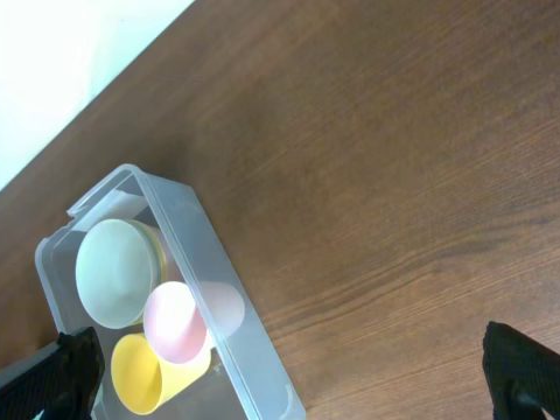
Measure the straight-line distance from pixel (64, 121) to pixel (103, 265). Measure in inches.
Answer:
around 11.0 in
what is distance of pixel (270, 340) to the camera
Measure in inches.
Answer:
around 15.9 in
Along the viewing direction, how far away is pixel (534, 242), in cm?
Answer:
around 30.6 cm
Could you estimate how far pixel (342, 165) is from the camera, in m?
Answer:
around 0.383 m
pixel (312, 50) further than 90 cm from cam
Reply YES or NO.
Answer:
NO
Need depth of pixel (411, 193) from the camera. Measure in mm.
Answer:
around 352 mm
